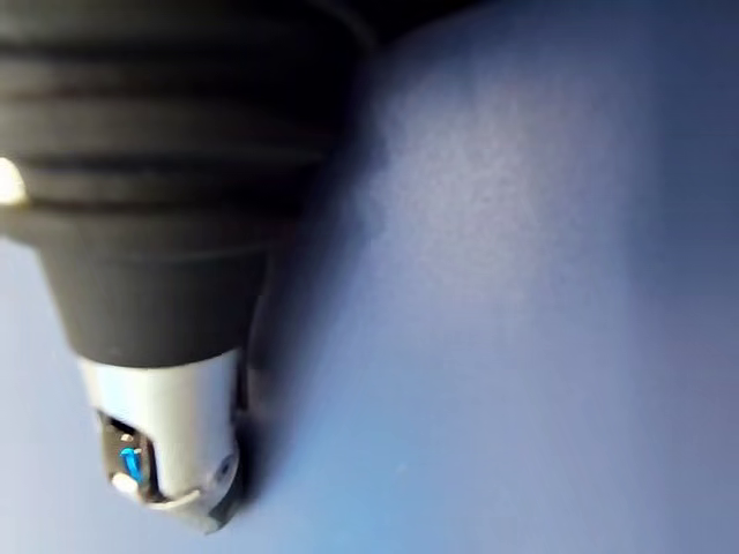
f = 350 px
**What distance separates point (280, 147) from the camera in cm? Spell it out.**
Eight centimetres

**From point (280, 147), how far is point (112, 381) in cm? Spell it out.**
Eight centimetres

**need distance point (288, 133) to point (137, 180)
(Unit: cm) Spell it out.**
Four centimetres

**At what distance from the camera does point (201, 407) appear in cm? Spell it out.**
Ten centimetres

